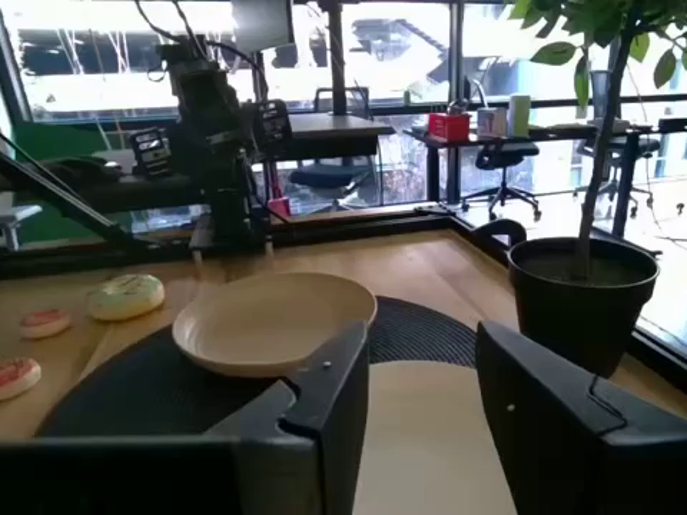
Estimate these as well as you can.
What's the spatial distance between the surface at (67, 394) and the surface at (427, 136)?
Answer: roughly 232.7 cm
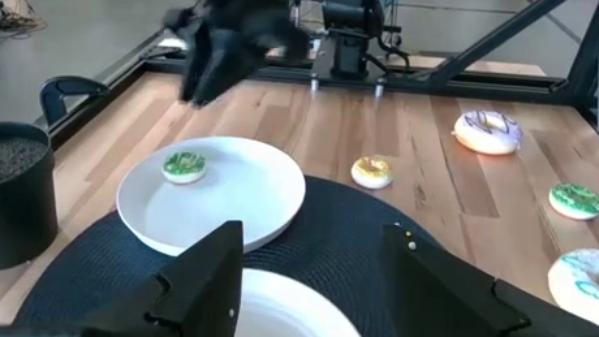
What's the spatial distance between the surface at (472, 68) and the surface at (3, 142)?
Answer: roughly 75.4 cm
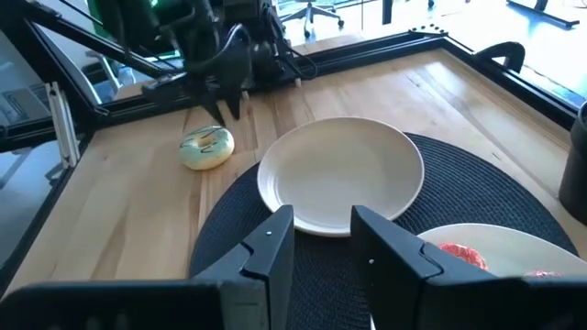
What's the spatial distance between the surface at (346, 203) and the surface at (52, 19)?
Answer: roughly 52.4 cm
